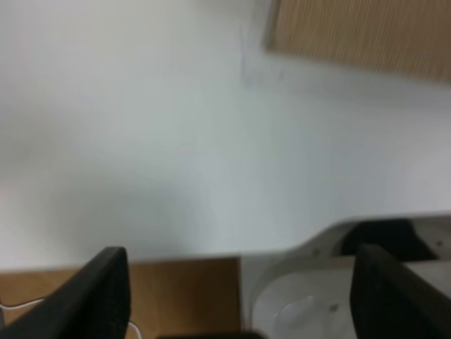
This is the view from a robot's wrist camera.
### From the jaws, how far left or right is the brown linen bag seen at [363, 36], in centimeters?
9.4 centimeters to the right

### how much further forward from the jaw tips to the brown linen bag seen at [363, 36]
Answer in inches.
roughly 8.7 inches

